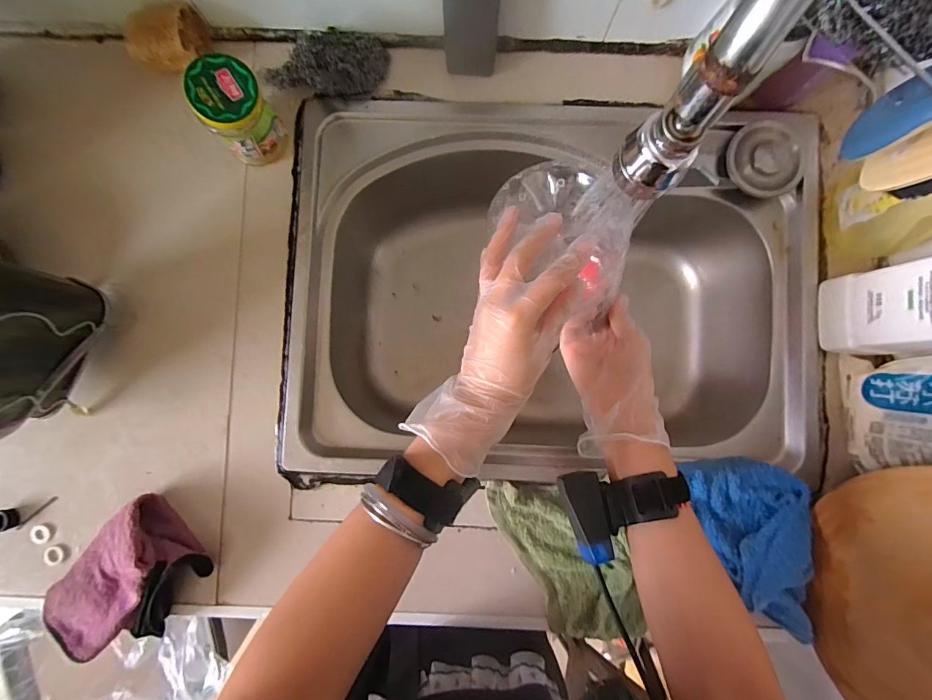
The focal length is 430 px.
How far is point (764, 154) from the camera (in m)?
0.470
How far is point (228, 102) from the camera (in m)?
0.418
